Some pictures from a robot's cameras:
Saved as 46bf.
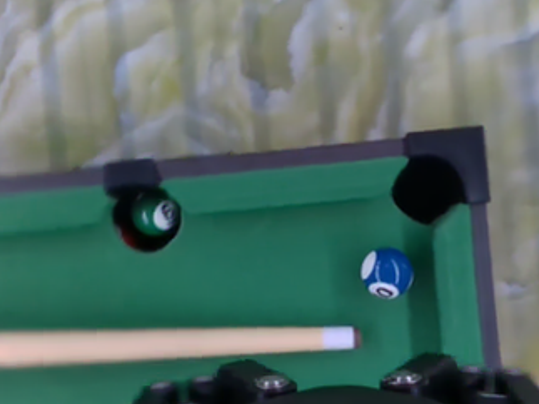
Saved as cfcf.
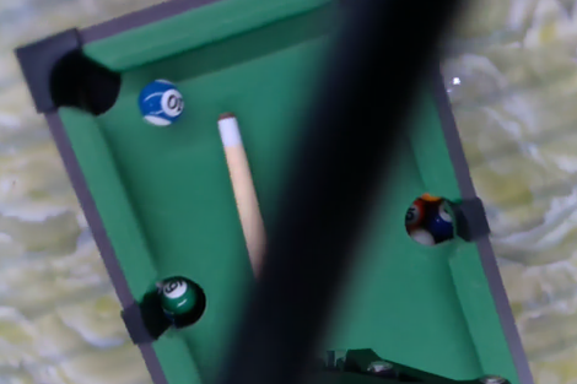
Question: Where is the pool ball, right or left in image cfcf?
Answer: Left

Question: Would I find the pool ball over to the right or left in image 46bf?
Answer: Right

